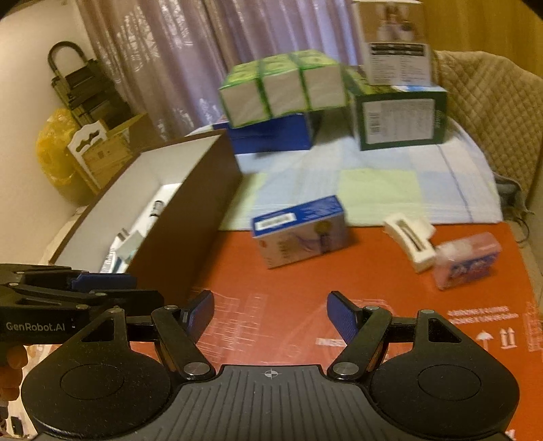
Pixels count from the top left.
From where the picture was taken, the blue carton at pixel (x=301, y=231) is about 31 cm away.
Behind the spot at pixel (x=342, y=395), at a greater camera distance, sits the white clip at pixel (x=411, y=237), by 26 cm.
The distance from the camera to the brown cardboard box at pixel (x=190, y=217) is 36 cm.
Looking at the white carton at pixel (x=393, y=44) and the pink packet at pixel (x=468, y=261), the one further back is the white carton.
